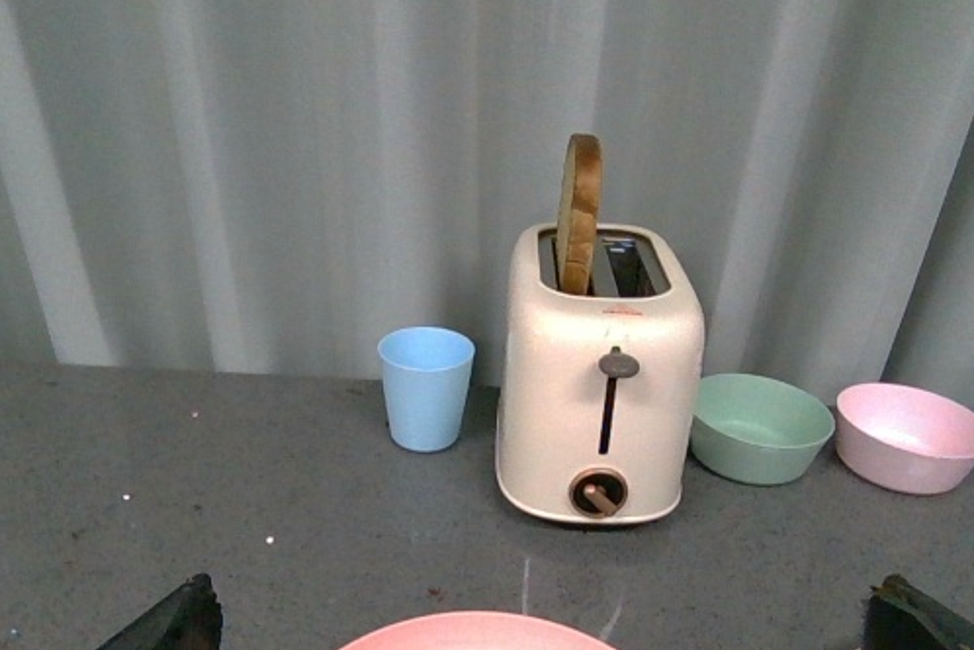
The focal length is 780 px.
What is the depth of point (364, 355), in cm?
77.2
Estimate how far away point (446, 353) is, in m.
0.674
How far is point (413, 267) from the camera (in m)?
0.709
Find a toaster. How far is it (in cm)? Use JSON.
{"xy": [601, 365], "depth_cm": 47.6}
